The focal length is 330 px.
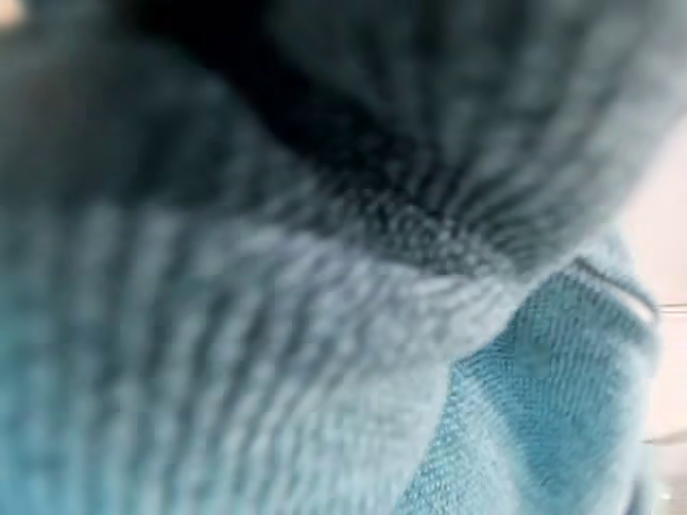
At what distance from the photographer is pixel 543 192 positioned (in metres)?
0.067

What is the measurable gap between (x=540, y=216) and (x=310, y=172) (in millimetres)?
49

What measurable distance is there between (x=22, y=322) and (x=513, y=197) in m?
0.091

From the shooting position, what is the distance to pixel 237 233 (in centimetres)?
6.3

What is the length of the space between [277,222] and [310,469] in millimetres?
57

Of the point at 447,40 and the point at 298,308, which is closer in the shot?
the point at 447,40

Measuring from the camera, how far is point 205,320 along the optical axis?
6.4 cm

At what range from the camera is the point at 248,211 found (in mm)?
63

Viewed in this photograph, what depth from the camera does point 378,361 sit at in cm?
7.9

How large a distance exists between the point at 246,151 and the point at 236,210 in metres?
0.011

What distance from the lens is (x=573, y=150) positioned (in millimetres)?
60

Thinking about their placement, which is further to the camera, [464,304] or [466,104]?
[464,304]

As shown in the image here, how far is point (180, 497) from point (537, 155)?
0.302ft

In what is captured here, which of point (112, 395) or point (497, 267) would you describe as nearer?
point (112, 395)

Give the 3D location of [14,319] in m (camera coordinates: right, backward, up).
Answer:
(-0.055, -0.055, -0.007)

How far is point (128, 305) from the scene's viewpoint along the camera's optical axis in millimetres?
60

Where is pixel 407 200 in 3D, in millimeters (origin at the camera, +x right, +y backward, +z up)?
(12, -71, 16)

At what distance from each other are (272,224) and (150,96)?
2.7 centimetres

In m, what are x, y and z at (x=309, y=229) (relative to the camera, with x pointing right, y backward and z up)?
(-0.008, -0.068, 0.010)

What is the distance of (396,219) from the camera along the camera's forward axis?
7.2 centimetres

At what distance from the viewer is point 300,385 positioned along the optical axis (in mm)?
73
